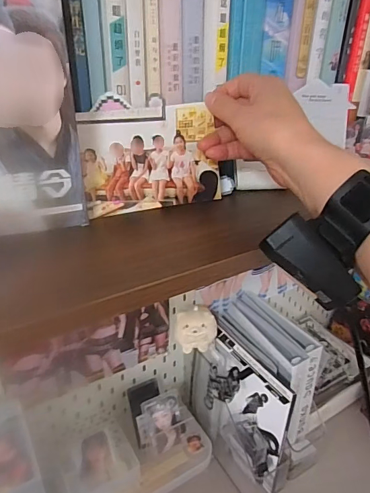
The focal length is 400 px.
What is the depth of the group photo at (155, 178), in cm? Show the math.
Endpoints: (85, 185), (217, 165)
Physical size: about 11.9 cm
Size in the image = sqrt((217 - 85)^2 + (185 - 165)^2) = 134 px
Distance = focal length * physical size / size in the image = 400 * 11.9 / 134 = 35.5 cm
